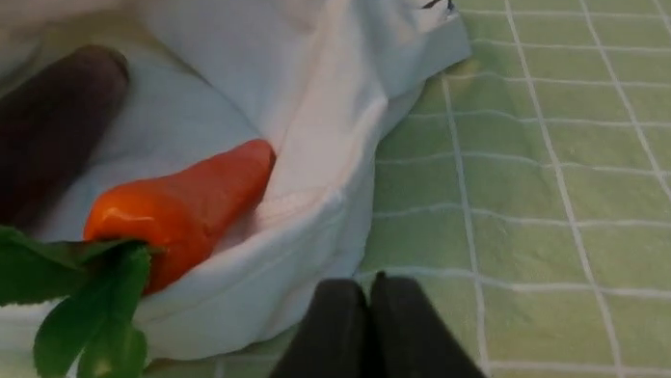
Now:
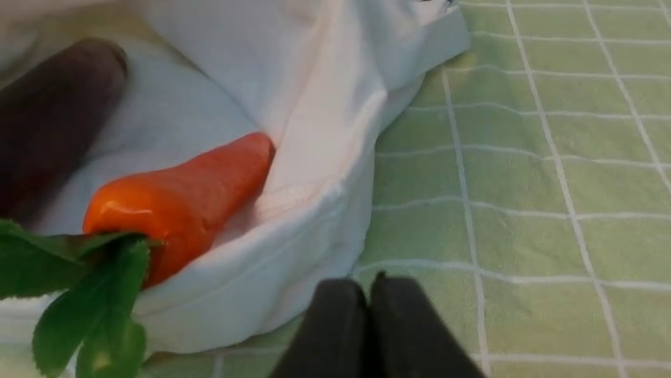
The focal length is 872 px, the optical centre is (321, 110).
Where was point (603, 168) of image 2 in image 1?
[602, 175]
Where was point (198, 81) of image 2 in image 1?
[199, 88]
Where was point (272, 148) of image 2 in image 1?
[273, 154]
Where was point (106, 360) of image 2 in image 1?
[107, 366]
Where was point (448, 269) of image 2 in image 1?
[449, 276]
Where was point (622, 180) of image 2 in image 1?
[622, 188]
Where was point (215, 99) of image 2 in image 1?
[216, 106]
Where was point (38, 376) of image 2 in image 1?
out of view
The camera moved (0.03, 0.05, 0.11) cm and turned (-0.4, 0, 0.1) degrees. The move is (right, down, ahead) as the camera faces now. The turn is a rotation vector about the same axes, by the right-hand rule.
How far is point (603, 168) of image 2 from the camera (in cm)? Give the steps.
Match in image 1: (602, 175)
Lens distortion: small
With the camera's turn undone = (602, 175) rotated by (0.4, 0, -0.1) degrees = (602, 168)
Disparity in x = 602 - 603 = -1 px, too small to triangulate
Depth by eye ~ 42.5 cm
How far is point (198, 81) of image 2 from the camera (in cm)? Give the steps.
Match in image 1: (199, 88)
Lens distortion: small
With the camera's turn undone = (199, 88) rotated by (0.4, 0, -0.1) degrees = (199, 82)
Disparity in x = 199 - 198 = 1 px, too small to triangulate
Depth by eye ~ 45.4 cm
